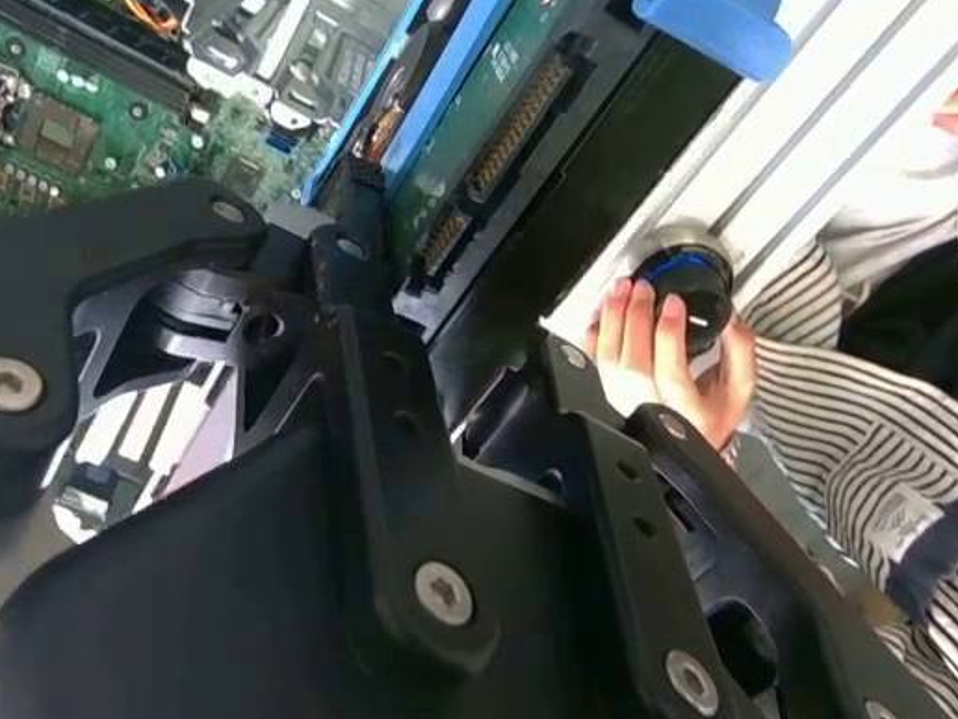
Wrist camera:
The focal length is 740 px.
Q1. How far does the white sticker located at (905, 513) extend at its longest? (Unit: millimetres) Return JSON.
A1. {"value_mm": 57}

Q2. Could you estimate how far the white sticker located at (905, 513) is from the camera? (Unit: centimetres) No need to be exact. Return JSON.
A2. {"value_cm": 61}

